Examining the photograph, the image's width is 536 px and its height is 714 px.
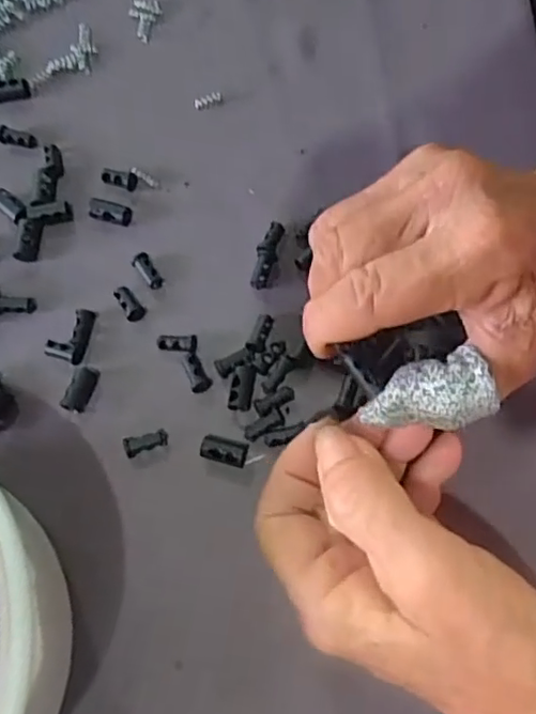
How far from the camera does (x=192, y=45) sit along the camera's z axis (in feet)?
1.136

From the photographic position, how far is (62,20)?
1.171 feet

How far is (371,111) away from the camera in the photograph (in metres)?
0.330

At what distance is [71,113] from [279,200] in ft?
0.382

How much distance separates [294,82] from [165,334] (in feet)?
0.476

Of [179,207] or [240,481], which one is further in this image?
[179,207]

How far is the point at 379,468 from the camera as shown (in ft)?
0.605

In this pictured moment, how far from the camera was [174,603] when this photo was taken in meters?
0.249

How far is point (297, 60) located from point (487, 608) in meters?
0.280

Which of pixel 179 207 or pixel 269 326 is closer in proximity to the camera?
pixel 269 326

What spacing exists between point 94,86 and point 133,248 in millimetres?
99

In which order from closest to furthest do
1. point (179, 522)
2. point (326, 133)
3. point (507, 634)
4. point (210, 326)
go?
point (507, 634)
point (179, 522)
point (210, 326)
point (326, 133)

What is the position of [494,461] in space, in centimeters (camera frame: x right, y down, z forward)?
(9.3, 4.2, 25.9)

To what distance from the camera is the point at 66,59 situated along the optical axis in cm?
34.6

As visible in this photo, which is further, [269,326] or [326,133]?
[326,133]

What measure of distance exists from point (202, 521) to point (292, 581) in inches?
2.72

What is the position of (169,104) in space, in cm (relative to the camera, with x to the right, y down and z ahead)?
(-4.9, -12.5, 33.8)

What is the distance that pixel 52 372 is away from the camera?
11.24 inches

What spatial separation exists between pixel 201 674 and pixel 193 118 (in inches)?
10.09

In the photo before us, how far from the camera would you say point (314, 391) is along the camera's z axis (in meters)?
0.276

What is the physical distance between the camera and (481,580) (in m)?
0.167

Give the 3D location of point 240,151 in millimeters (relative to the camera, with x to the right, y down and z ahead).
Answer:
(-13, -99, 324)

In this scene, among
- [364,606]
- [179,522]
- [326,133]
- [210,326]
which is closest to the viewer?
[364,606]
